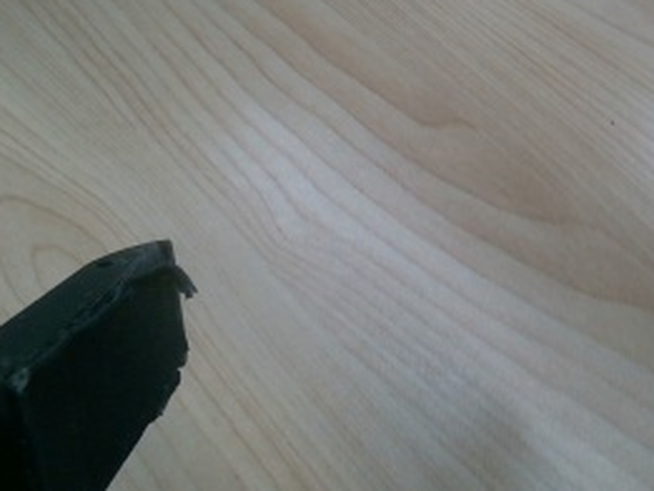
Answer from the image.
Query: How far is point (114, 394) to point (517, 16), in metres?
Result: Just about 0.199 metres.
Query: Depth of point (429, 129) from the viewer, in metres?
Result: I'd estimate 0.184 metres.
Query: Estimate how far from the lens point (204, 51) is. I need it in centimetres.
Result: Close to 19.9 centimetres.
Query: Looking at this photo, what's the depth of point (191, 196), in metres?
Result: Around 0.176 metres.
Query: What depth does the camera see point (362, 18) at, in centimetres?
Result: I'd estimate 20.5 centimetres.
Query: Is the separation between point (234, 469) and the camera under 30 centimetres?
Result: yes
